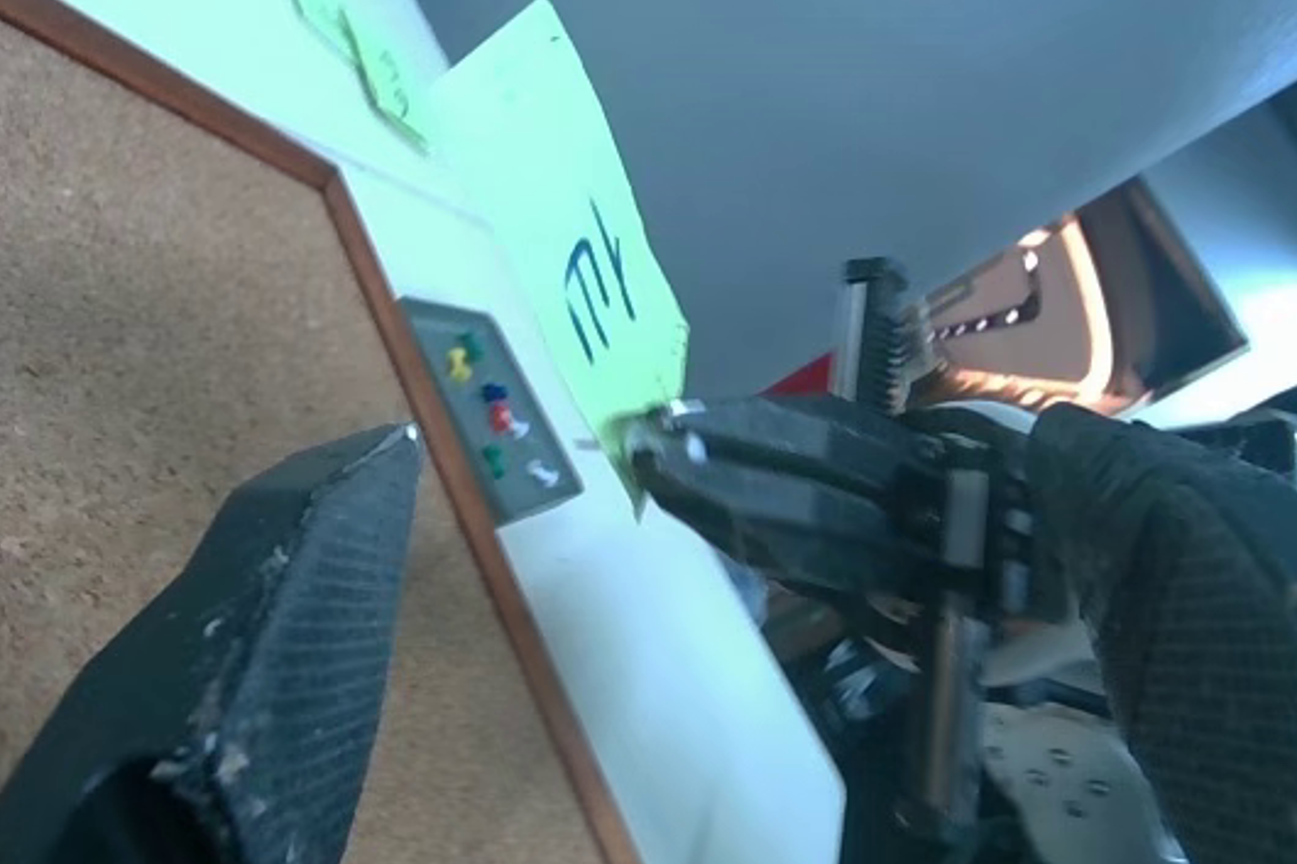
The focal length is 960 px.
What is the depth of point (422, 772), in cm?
21.3
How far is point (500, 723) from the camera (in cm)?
25.5
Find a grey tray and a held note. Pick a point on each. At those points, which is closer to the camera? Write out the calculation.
Grey tray: at (456, 341), depth ~ 38.9 cm
Held note: at (581, 241), depth ~ 16.5 cm
Comparison: 16.5 < 38.9
Closer: held note
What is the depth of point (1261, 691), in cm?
6.7
